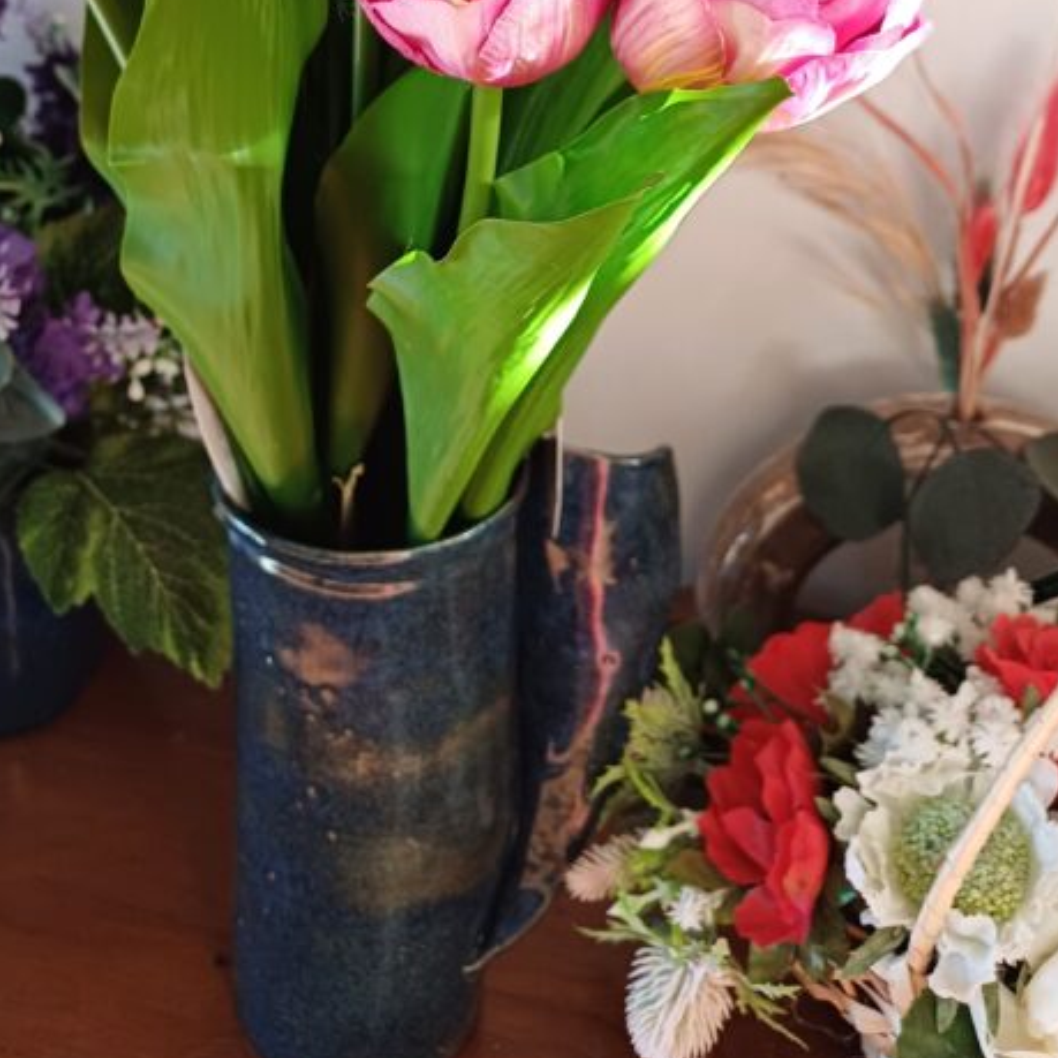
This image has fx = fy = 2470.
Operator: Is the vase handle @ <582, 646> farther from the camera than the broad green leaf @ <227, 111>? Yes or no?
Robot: yes
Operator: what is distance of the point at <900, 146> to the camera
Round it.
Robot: Its depth is about 99cm.
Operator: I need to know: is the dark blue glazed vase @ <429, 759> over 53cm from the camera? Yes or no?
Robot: yes
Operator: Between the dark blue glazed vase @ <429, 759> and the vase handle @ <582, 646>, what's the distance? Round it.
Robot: Somewhere around 8cm.
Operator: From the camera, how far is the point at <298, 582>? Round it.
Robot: About 76cm.
